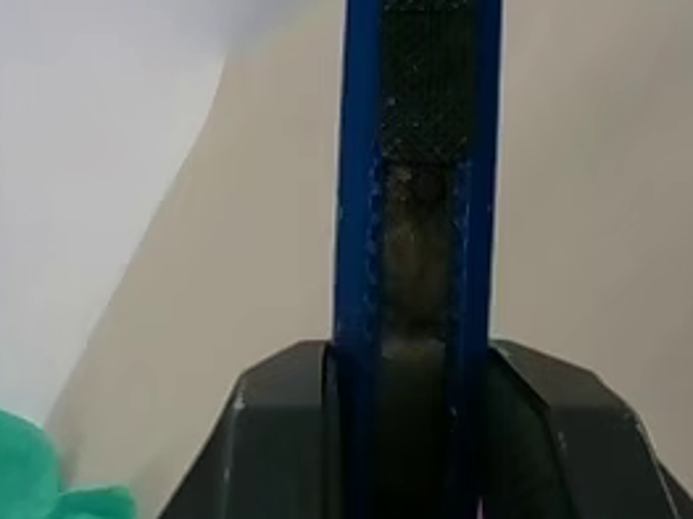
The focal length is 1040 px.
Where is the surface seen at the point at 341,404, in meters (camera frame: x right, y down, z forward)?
(0.000, 0.012, 0.088)

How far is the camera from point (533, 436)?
0.249ft

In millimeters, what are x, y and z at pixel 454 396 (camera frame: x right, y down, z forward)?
(9, 12, 87)

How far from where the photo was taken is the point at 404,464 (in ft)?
0.29

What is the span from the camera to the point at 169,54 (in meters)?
0.78

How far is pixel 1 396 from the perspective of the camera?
0.65 m

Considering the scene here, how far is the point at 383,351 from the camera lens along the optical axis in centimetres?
8.8

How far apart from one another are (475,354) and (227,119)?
0.71 m

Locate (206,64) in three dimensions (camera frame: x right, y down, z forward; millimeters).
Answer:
(-106, -147, 793)

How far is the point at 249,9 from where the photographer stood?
0.82 metres

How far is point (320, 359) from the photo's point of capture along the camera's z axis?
8.6 cm

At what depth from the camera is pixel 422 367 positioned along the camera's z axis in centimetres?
8.7

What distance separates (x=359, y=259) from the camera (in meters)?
0.09

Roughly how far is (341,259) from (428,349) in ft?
0.04

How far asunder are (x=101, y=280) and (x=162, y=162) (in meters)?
0.10
